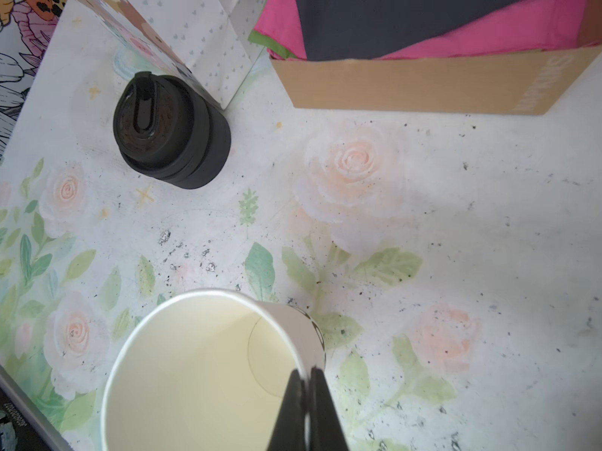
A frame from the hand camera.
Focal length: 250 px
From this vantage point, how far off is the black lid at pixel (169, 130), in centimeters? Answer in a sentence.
The range from the camera to the black lid at pixel (169, 130) is 22.5 centimeters.

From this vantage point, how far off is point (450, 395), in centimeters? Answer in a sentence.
The range from the camera to point (450, 395) is 17.5 centimeters.

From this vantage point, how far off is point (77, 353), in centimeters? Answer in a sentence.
The range from the camera to point (77, 353) is 29.4 centimeters.

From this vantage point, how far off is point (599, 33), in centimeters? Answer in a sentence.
The range from the camera to point (599, 33) is 13.7 centimeters.

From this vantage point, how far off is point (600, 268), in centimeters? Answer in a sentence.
The range from the camera to point (600, 268) is 16.1 centimeters.

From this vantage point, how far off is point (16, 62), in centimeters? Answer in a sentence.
The range from the camera to point (16, 62) is 42.6 centimeters.

